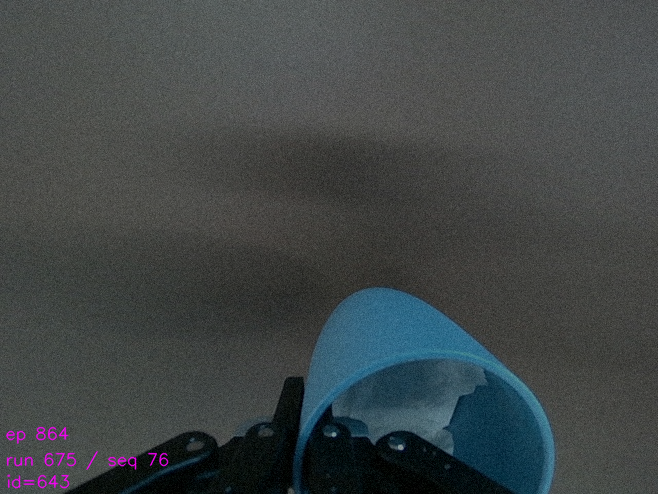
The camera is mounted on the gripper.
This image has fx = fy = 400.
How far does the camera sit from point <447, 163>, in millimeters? 239 mm
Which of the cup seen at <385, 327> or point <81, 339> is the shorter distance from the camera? The cup seen at <385, 327>
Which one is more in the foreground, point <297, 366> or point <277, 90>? Point <277, 90>
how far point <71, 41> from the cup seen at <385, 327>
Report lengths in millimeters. 214 mm
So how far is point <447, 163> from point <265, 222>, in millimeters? 116 mm
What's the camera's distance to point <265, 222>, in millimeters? 248 mm
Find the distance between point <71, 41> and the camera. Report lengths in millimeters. 204 mm
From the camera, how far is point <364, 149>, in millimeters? 234 mm
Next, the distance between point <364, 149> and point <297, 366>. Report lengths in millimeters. 161 mm
